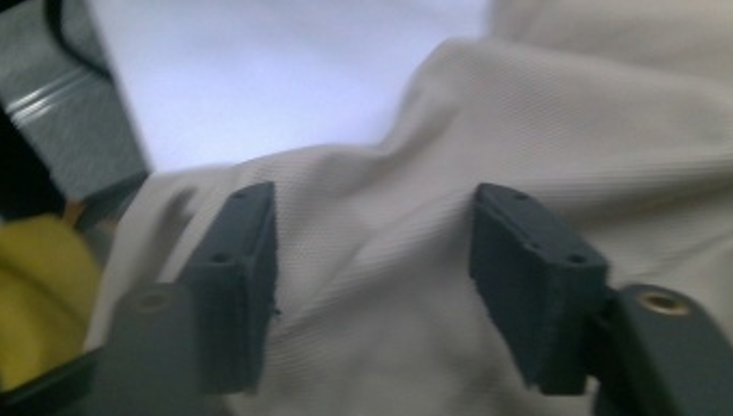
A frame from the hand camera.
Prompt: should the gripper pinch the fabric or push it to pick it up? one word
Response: pinch

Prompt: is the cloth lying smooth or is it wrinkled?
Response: it's wrinkled, with loose folds running across it.

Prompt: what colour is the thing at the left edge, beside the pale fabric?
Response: the thing beside the pale fabric at the left edge is yellow.

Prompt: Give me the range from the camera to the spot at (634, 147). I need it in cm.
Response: Approx. 13.0 centimetres

